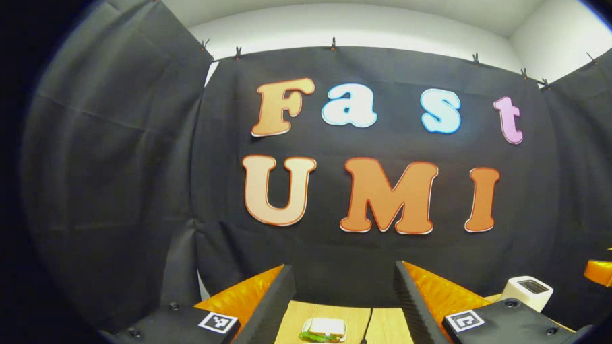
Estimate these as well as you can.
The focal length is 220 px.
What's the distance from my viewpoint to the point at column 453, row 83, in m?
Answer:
0.72 m
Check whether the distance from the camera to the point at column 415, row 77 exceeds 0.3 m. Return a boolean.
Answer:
True
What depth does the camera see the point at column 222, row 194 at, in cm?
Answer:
93 cm
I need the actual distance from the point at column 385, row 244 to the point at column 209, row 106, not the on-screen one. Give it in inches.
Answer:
41 in
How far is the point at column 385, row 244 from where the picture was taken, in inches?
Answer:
29 in
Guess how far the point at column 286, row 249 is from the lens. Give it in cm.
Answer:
84 cm
